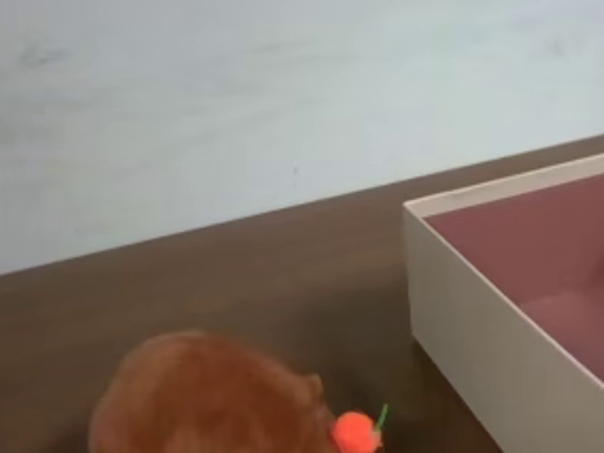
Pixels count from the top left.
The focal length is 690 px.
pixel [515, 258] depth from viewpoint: 17 inches
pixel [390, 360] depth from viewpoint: 16 inches
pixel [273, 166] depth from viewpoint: 25 inches
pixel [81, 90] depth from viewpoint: 22 inches
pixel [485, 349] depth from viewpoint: 13 inches
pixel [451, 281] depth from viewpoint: 14 inches
